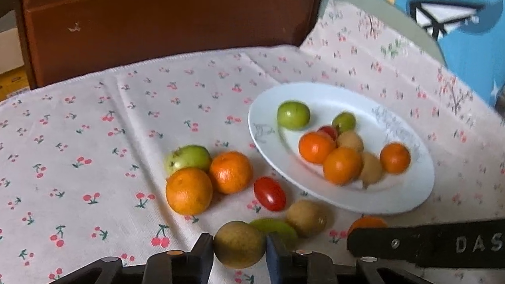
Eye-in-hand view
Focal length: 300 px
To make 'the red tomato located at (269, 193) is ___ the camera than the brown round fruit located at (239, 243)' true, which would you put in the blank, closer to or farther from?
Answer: farther from
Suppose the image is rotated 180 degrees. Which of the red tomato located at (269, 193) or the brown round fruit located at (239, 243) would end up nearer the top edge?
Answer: the brown round fruit
